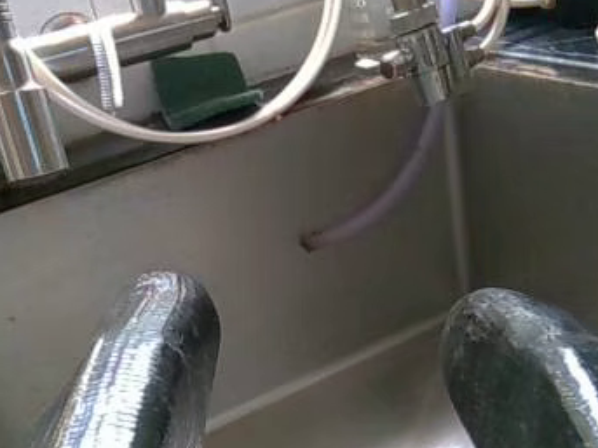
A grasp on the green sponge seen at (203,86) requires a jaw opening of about 0.062 m.
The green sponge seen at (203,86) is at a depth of 0.493 m.
